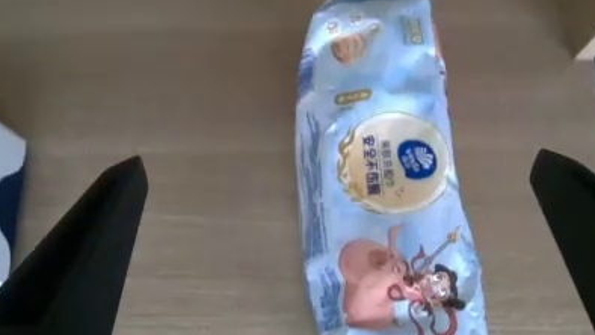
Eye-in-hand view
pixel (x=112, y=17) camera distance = 16.0 inches.
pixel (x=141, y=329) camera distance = 12.7 inches.
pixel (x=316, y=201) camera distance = 10.5 inches.
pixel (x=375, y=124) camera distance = 10.5 inches.
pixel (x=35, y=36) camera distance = 15.7 inches.
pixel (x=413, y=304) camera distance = 9.2 inches.
